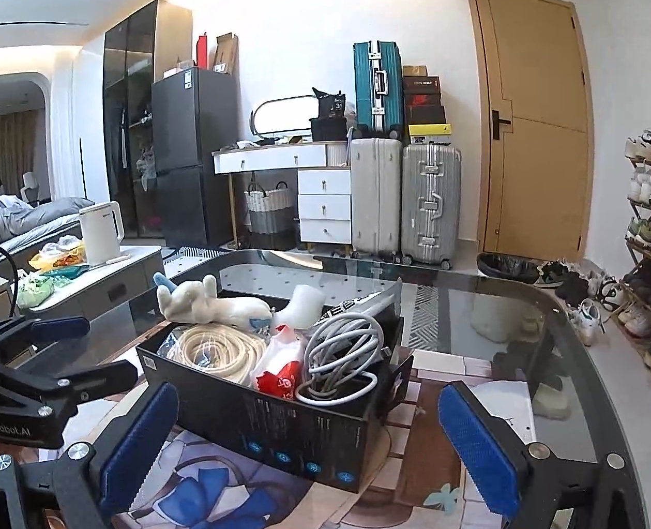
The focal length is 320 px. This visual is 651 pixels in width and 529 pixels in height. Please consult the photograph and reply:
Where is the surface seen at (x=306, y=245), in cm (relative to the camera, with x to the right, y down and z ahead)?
(-12.8, -13.3, 220.3)

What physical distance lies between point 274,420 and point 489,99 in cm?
241.7

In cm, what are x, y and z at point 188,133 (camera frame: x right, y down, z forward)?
(-98.7, -99.2, 205.9)

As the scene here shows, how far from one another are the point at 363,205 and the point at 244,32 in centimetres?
189.7

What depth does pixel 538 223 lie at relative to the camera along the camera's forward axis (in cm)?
198.8

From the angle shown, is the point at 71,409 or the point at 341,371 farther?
the point at 341,371

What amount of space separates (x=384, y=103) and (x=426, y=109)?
0.860ft

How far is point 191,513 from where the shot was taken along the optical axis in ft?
0.468

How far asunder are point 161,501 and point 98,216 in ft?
3.692

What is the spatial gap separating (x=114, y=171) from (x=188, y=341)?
3161mm

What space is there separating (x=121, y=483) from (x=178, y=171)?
252.9cm

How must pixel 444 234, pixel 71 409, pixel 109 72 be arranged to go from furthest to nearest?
pixel 109 72 → pixel 444 234 → pixel 71 409

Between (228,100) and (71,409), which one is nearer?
(71,409)

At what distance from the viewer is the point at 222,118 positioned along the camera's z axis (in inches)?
88.16

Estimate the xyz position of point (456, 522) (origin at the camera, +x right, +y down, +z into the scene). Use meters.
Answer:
(0.086, 0.158, 0.137)

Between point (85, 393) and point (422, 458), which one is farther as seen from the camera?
point (422, 458)

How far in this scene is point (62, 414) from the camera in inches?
3.68

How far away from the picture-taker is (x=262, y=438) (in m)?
0.177

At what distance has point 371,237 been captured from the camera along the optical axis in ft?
6.409

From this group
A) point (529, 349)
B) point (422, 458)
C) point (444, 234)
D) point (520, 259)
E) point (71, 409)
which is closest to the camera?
point (71, 409)

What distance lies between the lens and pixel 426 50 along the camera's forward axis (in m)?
1.829

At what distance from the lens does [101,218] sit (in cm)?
94.9

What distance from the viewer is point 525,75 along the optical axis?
1656 millimetres
